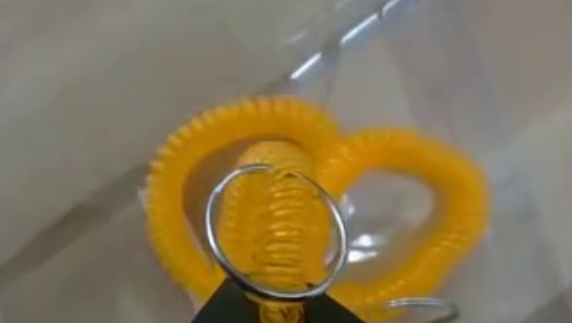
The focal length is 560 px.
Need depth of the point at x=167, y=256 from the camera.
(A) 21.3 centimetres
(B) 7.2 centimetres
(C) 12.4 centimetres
C
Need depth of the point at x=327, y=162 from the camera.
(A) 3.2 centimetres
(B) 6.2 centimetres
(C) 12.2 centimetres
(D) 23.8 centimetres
C
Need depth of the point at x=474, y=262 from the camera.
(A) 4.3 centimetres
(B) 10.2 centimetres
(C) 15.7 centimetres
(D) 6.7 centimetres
C
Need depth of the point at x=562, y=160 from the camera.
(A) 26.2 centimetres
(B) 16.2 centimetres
B
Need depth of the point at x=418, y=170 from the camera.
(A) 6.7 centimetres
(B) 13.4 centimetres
B
